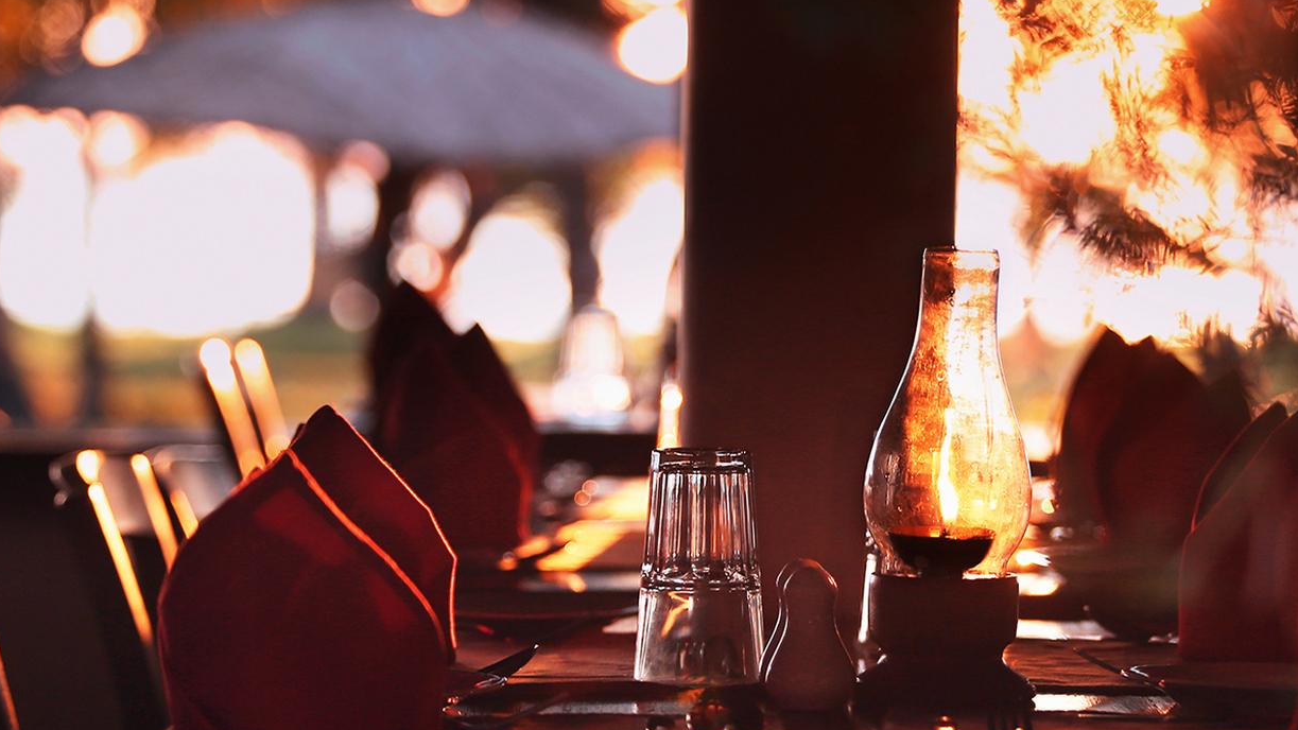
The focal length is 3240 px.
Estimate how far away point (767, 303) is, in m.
2.636
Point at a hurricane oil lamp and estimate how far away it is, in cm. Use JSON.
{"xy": [946, 504], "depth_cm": 246.5}
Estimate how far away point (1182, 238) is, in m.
1.616
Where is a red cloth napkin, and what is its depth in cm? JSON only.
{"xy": [311, 615], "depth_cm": 203.4}
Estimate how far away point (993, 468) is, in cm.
247.7
